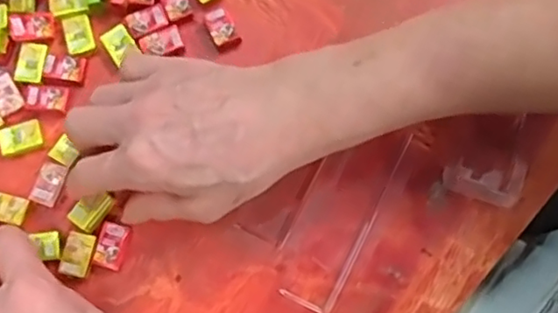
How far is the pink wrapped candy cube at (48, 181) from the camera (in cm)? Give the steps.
Edges: (57, 163), (40, 205)
Actual span ≈ 2.7 cm
Span in the image = √((57 - 40)² + (205 - 163)²) = 45 px
Focal length ≈ 610 px
Depth = focal length × actual span / span in the image = 610 × 2.7 / 45 = 36.6 cm
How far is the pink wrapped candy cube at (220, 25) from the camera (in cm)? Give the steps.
Edges: (212, 9), (229, 47)
Actual span ≈ 2.6 cm
Span in the image = √((229 - 212)² + (47 - 9)²) = 42 px
Depth = focal length × actual span / span in the image = 610 × 2.6 / 42 = 37.8 cm
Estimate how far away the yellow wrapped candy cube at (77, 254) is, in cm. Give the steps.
Edges: (81, 232), (71, 277)
Actual span ≈ 2.7 cm
Span in the image = √((81 - 71)² + (277 - 232)²) = 46 px
Depth = focal length × actual span / span in the image = 610 × 2.7 / 46 = 35.8 cm
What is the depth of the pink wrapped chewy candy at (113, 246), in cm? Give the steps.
Edges: (117, 223), (104, 268)
Actual span ≈ 2.8 cm
Span in the image = √((117 - 104)² + (268 - 223)²) = 47 px
Depth = focal length × actual span / span in the image = 610 × 2.8 / 47 = 36.3 cm
